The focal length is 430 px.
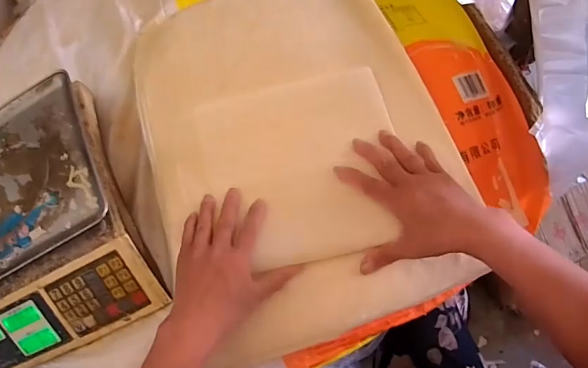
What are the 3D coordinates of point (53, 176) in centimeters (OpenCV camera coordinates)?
(-28.2, -0.3, 45.3)

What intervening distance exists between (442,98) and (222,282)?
0.357 m

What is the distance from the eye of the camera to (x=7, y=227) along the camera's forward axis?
431 millimetres

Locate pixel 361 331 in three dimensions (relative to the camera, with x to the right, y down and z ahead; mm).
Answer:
(75, 168, 467)

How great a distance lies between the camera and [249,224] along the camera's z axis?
0.426 m

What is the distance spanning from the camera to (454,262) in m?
0.421

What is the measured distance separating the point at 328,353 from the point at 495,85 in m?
0.409

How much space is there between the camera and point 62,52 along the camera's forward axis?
63.9 cm

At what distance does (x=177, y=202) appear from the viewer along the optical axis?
0.481 m

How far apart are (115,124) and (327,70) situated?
1.026 ft

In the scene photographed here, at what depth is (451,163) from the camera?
451 millimetres

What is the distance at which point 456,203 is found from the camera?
0.368 metres

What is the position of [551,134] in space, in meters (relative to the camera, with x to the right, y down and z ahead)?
(0.284, -0.049, 0.414)

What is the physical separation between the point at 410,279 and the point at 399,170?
0.364 feet

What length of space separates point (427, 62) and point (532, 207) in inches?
9.43

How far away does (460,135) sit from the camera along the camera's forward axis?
0.519 meters

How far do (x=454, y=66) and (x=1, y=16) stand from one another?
0.922m

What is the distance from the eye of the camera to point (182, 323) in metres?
0.362
